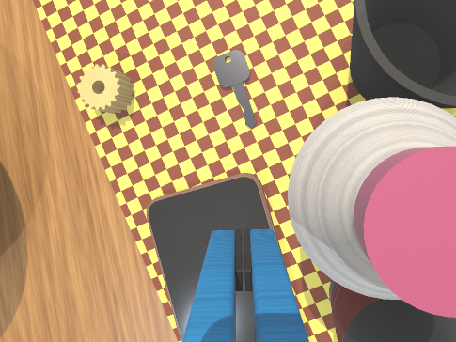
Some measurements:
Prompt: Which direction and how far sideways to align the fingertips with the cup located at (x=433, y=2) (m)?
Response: 0.095 to the right

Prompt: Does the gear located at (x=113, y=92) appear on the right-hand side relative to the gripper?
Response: No.

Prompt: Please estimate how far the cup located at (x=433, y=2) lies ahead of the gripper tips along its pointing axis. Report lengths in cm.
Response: 10.4

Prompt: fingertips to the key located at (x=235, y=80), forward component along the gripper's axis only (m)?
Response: 0.136

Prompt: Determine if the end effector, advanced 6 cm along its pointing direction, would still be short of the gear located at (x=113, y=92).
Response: Yes.

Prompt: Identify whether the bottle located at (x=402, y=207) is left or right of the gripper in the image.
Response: right

